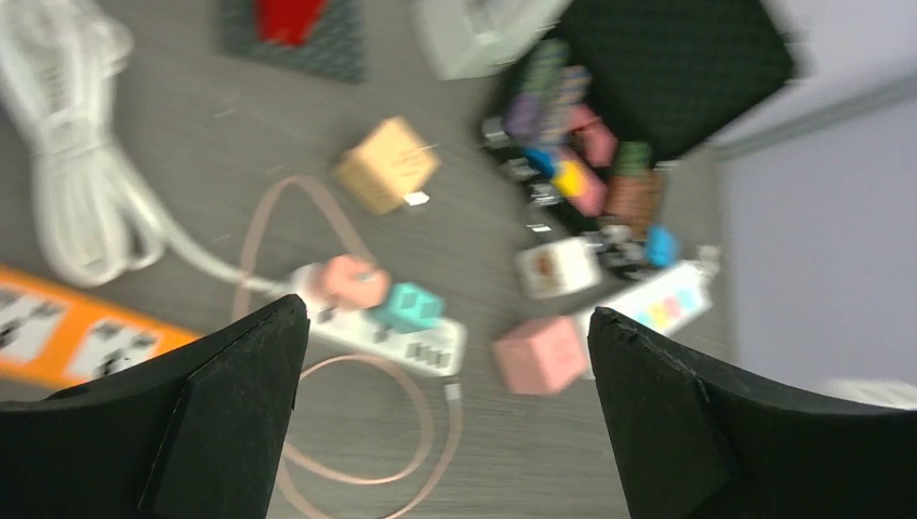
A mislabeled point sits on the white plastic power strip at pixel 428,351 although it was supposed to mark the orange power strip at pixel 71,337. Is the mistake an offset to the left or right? right
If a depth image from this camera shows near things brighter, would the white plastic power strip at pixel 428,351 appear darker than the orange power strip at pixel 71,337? yes
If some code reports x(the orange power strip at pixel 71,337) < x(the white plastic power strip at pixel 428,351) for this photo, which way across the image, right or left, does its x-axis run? right
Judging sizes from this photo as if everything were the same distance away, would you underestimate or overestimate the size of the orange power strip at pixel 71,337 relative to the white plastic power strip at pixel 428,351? overestimate
